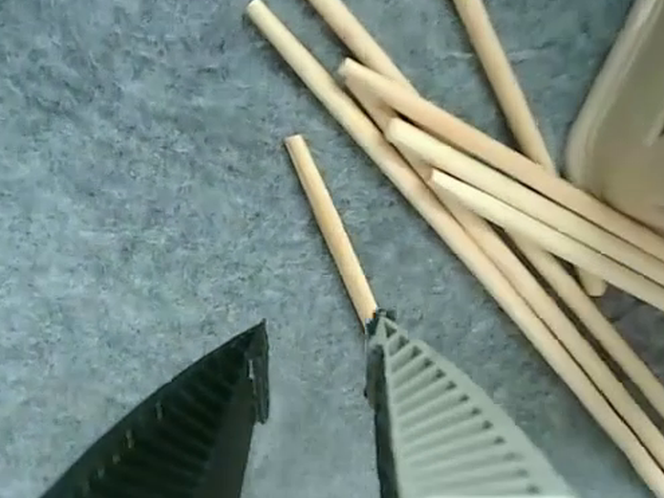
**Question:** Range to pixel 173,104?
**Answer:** 5.6 inches.

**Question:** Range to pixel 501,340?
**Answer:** 6.7 inches.

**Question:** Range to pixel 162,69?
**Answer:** 5.6 inches.

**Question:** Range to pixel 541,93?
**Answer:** 6.3 inches.

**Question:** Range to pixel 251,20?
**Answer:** 5.6 inches.

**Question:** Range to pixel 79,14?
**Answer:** 5.4 inches.

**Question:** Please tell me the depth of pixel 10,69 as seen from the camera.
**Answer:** 5.3 inches.

